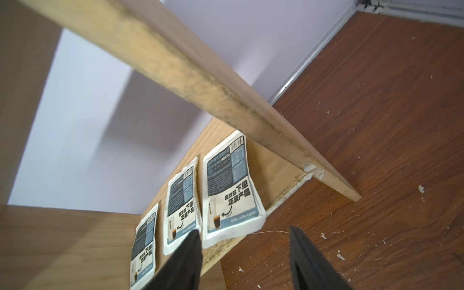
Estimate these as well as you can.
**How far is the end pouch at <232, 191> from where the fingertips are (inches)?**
3.9 in.

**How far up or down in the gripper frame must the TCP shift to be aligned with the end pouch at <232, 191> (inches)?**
1.7 in down.

